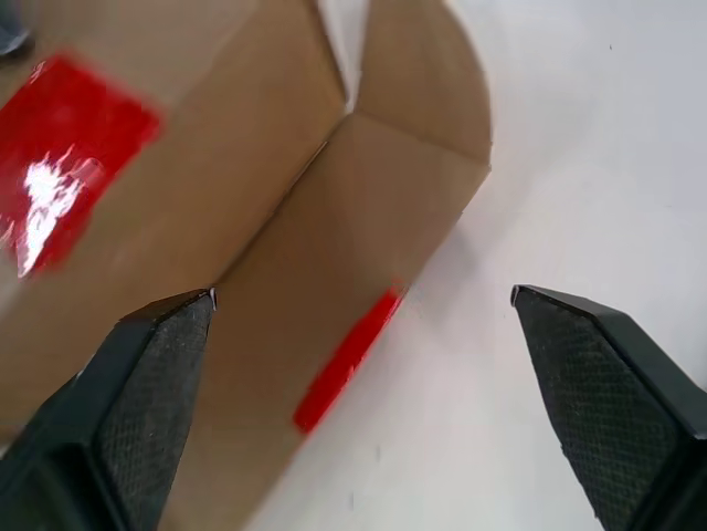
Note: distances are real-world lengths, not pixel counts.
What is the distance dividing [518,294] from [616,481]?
4.4cm

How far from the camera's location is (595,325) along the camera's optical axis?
0.07m

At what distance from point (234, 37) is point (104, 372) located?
8.6 centimetres

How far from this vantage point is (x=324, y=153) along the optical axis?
17.3cm

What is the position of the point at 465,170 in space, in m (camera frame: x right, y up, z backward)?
(0.042, 0.033, -0.152)

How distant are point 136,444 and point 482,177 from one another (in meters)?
0.13

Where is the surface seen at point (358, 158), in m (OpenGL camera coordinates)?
(0.005, 0.041, -0.167)

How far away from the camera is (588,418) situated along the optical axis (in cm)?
7.3

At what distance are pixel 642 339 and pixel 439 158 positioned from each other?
10.3cm

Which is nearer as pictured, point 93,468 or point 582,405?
point 93,468

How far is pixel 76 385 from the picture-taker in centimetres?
6.1

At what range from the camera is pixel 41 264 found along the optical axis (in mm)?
98

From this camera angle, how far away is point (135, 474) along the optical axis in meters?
0.06

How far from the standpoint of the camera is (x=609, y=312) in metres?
0.07

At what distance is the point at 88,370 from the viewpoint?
0.06m

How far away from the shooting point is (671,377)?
6.2cm

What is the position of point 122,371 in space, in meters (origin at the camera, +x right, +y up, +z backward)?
(-0.032, -0.015, -0.062)

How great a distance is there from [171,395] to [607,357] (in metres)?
0.07
